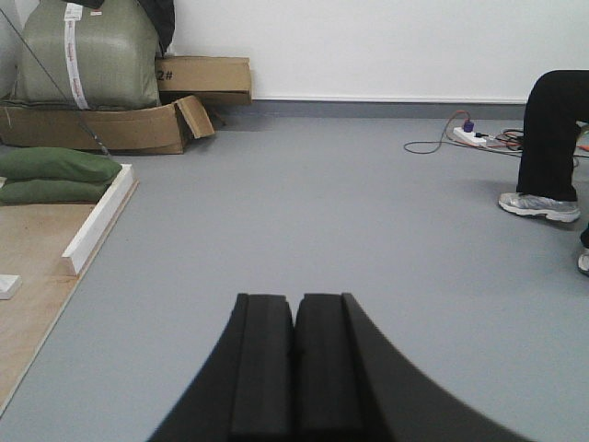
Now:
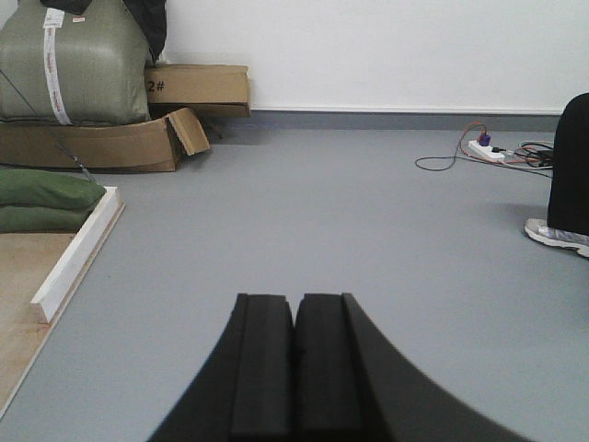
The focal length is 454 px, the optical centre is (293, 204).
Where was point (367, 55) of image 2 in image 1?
[360, 48]
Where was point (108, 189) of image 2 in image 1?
[123, 166]
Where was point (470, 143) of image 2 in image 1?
[455, 129]
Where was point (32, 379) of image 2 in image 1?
[65, 319]
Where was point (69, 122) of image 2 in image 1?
[87, 106]
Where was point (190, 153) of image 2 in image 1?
[196, 136]
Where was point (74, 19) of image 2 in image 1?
[91, 13]
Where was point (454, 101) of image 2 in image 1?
[441, 91]
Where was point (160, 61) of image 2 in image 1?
[168, 53]
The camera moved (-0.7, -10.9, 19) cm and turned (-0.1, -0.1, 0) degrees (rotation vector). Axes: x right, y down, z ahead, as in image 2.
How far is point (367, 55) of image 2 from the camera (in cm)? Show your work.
Same point in image 1: (360, 48)
Lens distortion: small
Corrected for the turn = (360, 48) rotated by (0.1, 0.1, 0) degrees = (361, 47)
Disparity in y = 47 - 55 = -8 px, too small to triangulate
Depth ≈ 240.1 cm
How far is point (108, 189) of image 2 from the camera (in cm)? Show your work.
Same point in image 1: (123, 166)
Lens distortion: small
Corrected for the turn = (123, 166) rotated by (0.1, 0.1, 0) degrees = (124, 165)
Disparity in y = 165 - 189 = -24 px
Pixels from centre = 165 - 204 = -39 px
Depth = (focal length · move down - pixels from centre · move ahead) / disparity = (454 · (-10.9) - (-39) · 19) / (-24) = (-4948.6 - (-741)) / (-24) = -4207.6 / (-24) = 175.3 cm
